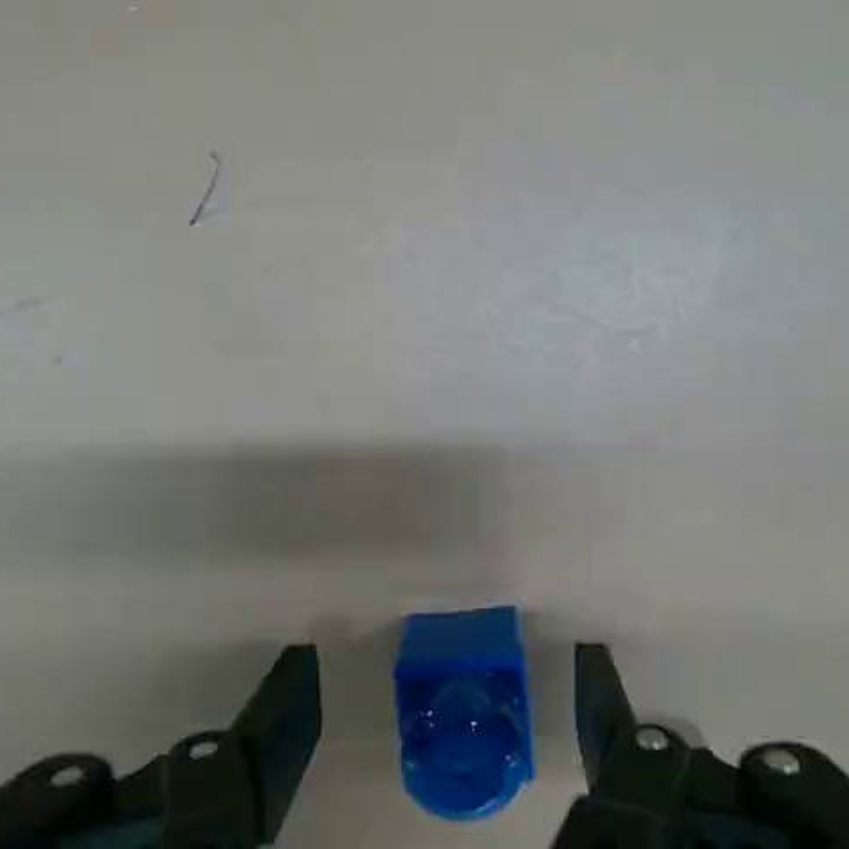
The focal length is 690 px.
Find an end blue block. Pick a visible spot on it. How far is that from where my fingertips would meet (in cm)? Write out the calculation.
Where the fingertips would meet: at (451, 667), depth ≈ 15.6 cm
End blue block: at (460, 664), depth ≈ 14.7 cm
Forward = object depth − fingertip depth = 14.7 − 15.6 = -0.9 cm
Right of the fingertips ≈ 0.3 cm
Down from the fingertips ≈ -0.4 cm
Distance = √(forward² + right² + down²) = √((-0.9)² + 0.3² + (-0.4)²) = 1.0 cm
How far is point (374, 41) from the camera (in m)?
0.180
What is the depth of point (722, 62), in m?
0.183
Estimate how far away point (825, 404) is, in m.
0.188
